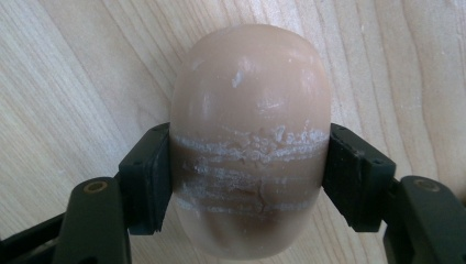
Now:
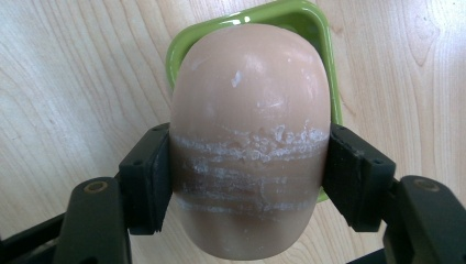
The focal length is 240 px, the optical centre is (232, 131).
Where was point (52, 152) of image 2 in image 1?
out of view
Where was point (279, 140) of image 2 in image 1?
moved
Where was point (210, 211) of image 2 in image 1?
moved
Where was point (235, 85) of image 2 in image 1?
moved
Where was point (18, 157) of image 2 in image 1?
out of view
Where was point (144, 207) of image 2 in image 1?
on the gripper
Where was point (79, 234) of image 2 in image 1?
on the gripper
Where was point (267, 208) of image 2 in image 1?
moved
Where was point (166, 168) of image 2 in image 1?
on the gripper
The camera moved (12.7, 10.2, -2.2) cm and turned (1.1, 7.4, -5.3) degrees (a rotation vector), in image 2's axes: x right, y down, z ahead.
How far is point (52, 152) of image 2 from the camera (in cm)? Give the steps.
Match in image 1: out of view, so can't triangulate
Depth by eye ≈ 16.2 cm
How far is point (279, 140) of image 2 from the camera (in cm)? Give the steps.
Match in image 1: it moved, so can't triangulate
Depth by eye ≈ 7.4 cm
